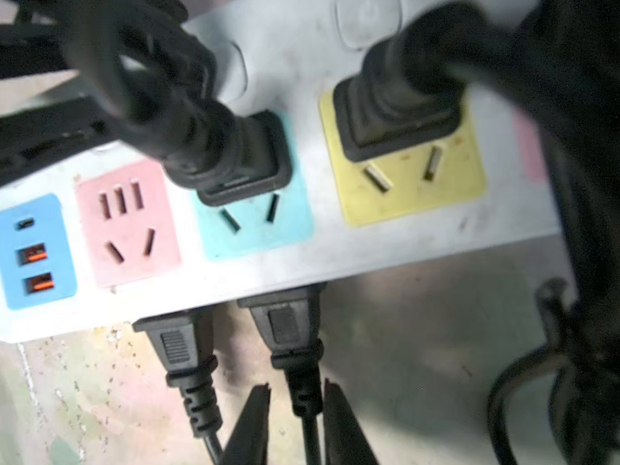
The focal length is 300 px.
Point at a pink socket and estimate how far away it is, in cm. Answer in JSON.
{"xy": [125, 222], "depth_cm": 9.8}
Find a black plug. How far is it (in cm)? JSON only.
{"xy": [283, 322], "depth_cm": 9.2}
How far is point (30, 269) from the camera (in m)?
0.109
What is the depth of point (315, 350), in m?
0.096
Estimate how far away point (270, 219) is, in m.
0.086
